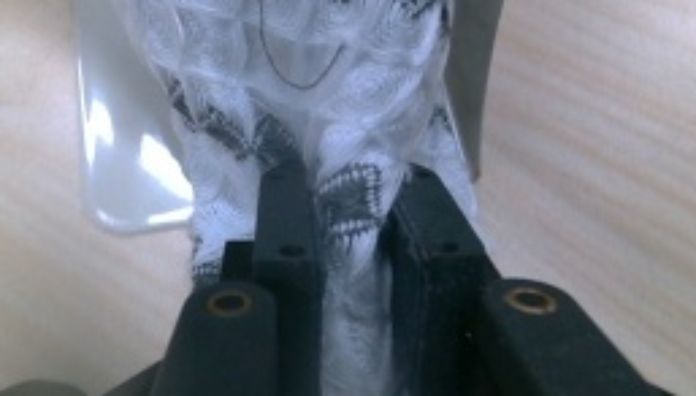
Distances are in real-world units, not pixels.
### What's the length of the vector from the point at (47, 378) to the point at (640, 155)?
13.6cm or so.

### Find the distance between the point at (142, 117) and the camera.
I'd say 12.8cm.

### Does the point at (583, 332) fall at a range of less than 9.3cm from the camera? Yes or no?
yes

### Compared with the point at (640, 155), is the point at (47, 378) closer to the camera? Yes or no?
yes

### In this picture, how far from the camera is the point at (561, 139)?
It's roughly 14.0cm from the lens.

